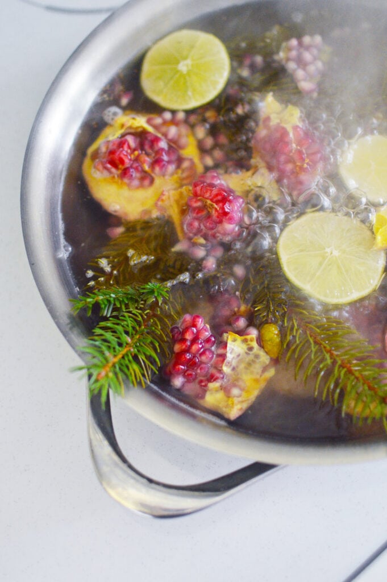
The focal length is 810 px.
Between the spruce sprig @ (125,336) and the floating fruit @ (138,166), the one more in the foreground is the spruce sprig.
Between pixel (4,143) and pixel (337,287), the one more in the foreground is pixel (337,287).
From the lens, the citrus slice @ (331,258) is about 40.2 centimetres away.
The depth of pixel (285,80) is 44.3 centimetres.
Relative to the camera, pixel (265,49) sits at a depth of 44.9 centimetres.
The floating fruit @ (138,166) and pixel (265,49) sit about 10.1 centimetres from each other.
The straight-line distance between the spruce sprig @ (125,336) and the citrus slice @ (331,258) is 11.3 centimetres.
